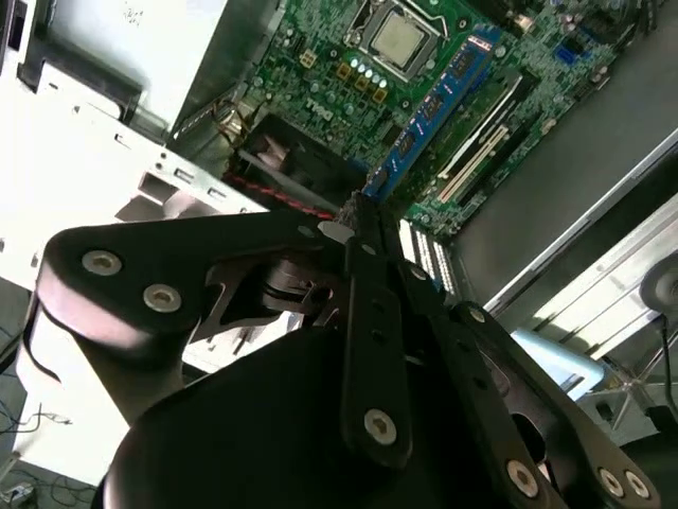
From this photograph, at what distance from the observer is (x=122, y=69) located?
0.232m

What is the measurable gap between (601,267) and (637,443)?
103.0 cm

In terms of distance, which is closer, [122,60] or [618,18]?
[122,60]

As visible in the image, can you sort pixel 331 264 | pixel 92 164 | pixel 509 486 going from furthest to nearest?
pixel 92 164
pixel 331 264
pixel 509 486

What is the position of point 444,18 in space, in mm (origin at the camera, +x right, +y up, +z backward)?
(84, 184, -329)

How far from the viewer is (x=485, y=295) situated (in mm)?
335

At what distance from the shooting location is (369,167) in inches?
15.79

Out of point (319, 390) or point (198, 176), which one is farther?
point (198, 176)

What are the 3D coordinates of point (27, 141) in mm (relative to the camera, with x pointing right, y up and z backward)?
(-318, 112, -424)

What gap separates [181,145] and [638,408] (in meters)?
1.910

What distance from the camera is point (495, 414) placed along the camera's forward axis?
7.8cm

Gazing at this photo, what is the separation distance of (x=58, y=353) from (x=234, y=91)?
0.335 m

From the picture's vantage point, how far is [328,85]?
36.5 cm

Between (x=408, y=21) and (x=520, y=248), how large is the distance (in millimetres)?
198

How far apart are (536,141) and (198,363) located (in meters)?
0.493

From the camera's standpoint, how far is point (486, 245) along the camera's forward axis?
37.2 cm

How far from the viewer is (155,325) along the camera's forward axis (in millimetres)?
69

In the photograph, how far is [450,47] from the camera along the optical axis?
1.118ft

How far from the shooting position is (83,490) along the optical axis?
7.407 feet

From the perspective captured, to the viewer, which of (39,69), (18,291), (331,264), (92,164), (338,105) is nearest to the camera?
(331,264)

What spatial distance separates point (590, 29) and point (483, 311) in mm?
315

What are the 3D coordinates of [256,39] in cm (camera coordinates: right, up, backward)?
(-6.5, 17.0, -33.6)

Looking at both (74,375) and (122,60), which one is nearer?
(74,375)
